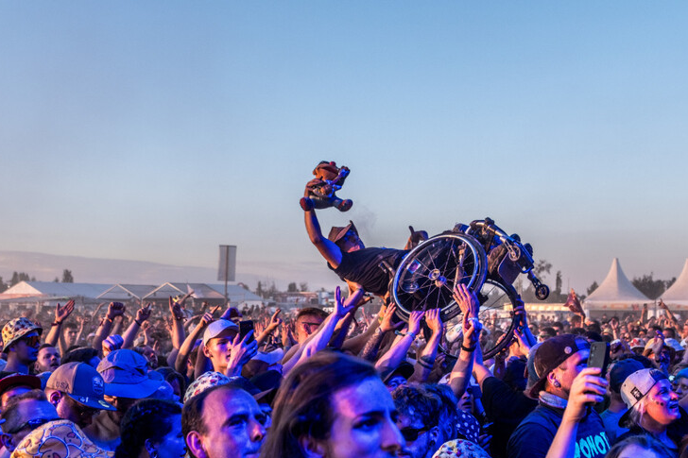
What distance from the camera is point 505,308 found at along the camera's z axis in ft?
31.0

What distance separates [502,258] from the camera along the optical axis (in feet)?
22.9

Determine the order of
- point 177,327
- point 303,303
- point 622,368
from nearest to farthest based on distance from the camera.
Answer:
point 622,368, point 177,327, point 303,303

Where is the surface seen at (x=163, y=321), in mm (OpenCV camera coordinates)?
(-3810, 1962, 15591)

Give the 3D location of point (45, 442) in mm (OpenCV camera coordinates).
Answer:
(-1221, 875, 3021)

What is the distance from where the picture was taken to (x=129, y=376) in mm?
4697

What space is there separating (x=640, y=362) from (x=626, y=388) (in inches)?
63.2

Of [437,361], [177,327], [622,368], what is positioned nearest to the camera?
[622,368]

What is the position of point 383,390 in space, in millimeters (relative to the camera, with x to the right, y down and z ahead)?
(102, 421, 1927)

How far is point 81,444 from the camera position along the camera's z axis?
3.09m

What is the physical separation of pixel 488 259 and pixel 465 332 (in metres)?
2.20

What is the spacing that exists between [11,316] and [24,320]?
23421 millimetres

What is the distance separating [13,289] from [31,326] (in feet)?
113

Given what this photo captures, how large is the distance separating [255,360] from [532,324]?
571 inches

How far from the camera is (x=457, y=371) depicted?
4985mm

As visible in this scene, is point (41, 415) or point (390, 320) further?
point (390, 320)

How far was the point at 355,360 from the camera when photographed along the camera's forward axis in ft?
6.52

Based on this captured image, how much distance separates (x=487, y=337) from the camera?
11.1 metres

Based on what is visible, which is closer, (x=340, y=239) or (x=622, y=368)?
(x=622, y=368)

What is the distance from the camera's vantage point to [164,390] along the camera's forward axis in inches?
189

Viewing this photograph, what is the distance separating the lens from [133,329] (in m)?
8.15

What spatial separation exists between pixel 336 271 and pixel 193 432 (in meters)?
4.70

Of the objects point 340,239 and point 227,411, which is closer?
point 227,411
